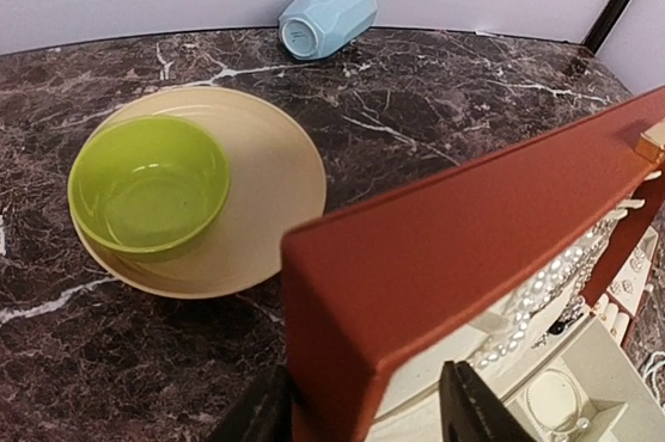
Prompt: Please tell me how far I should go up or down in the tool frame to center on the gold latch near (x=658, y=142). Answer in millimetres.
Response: 53 mm up.

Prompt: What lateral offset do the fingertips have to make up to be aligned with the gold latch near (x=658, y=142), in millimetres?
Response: 87 mm to the right.

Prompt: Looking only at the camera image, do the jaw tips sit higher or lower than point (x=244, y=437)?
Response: Higher.

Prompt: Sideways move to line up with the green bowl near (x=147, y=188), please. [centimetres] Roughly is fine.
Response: 16 cm to the left.

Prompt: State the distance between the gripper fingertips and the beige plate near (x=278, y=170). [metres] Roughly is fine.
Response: 0.26 m.

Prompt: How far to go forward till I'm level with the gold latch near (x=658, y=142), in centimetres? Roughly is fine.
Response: 3 cm.

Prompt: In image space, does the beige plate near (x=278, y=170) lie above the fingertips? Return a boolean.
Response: True.

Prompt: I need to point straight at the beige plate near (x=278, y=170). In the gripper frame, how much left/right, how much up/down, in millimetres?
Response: 69 mm to the left and 52 mm down.

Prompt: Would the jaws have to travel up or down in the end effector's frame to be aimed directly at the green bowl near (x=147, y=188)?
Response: Down.

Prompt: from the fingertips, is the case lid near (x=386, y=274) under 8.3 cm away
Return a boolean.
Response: True

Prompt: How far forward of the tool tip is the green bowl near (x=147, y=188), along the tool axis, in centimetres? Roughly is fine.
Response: 18 cm.

